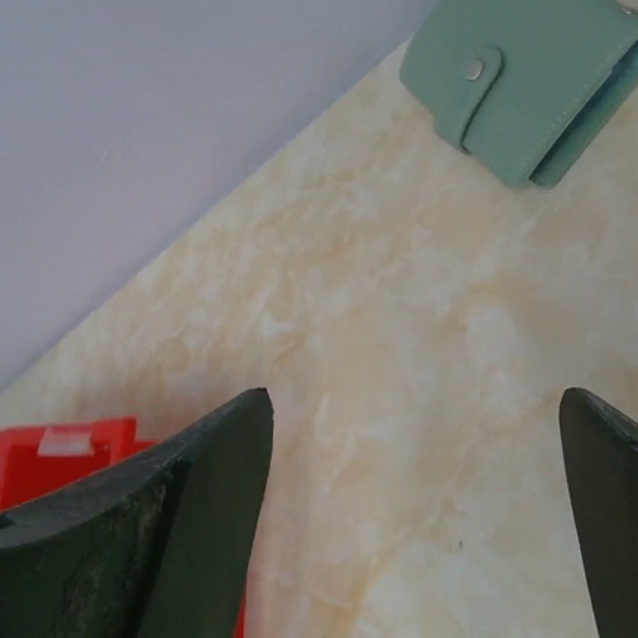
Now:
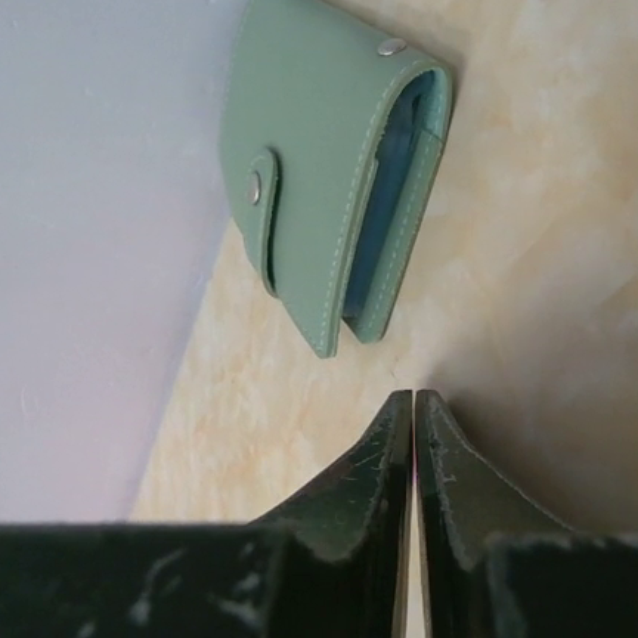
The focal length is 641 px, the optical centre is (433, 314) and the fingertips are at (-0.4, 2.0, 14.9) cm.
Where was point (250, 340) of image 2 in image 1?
[372, 158]
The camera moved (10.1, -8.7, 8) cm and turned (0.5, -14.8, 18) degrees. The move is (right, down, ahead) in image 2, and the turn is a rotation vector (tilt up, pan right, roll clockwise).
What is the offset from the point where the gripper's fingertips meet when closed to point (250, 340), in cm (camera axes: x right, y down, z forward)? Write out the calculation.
Same point in image 1: (372, 158)
Lens distortion: small
Corrected for the turn = (372, 158) rotated by (-0.5, 14.8, -18) degrees = (491, 164)
Disparity in x = 491 − 250 = 241 px
Pixels from centre = 491 − 433 = 58 px
Depth = (focal length × move right − pixels from centre × move ahead) ÷ disparity = (641 × 10.1 − 58 × 8) ÷ 241 = (6474.1 − 464) ÷ 241 = 6010.1 ÷ 241 = 24.9 cm
Right of the camera = (x − centre x) × depth ÷ focal length = (250 − 433) × 24.9 ÷ 641 = -7.1 cm
Down from the camera = (y − centre y) × depth ÷ focal length = (340 − 314) × 24.9 ÷ 641 = 1.0 cm
Offset = (right, down, depth) − fingertips = (-7.1, 1.0, 24.9) − (-0.4, 2.0, 14.9) = (-6.7, -1.0, 10.0) cm
Between the fingers? no
